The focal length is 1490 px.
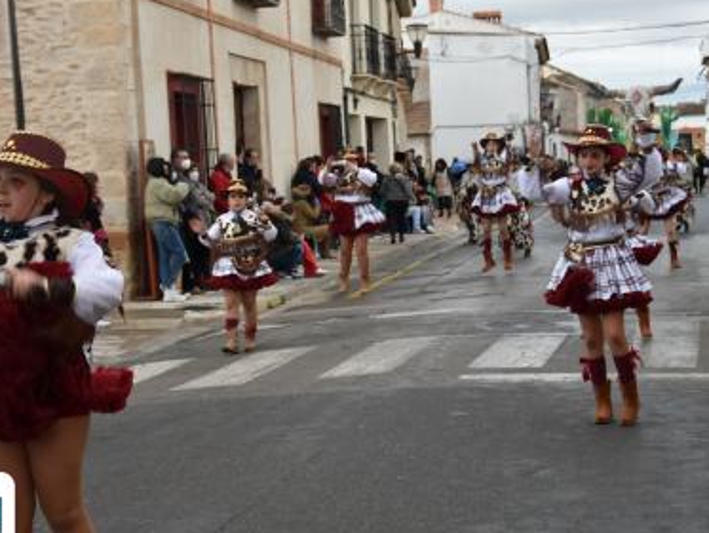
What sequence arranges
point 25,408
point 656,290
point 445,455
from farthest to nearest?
point 656,290 → point 445,455 → point 25,408

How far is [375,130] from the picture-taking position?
3819cm

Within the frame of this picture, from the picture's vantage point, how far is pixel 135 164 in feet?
63.8

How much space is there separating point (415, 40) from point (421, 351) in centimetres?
2509

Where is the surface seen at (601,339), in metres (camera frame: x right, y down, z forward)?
(1.44, 0.43, 8.66)

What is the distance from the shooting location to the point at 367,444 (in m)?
8.07

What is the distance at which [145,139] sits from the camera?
64.5ft

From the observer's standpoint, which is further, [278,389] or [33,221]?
[278,389]

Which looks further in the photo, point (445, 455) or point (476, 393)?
point (476, 393)

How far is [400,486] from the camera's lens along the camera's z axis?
700 cm

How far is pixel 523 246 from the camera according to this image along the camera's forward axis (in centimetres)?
2293

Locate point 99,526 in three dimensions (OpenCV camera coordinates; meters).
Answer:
(-1.12, 1.15, 6.62)

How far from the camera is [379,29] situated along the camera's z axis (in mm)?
37793

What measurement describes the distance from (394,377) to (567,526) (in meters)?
4.48

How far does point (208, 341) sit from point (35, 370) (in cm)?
1017

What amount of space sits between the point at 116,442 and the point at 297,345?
4.65 metres

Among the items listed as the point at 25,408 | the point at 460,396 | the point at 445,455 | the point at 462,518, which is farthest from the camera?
the point at 460,396

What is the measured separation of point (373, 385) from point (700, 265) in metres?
10.3

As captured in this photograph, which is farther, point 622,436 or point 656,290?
point 656,290

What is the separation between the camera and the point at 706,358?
439 inches

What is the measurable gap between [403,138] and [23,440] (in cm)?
3822

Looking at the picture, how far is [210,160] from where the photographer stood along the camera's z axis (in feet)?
75.9

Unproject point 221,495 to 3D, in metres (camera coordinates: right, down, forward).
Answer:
(-0.62, 1.08, 7.01)
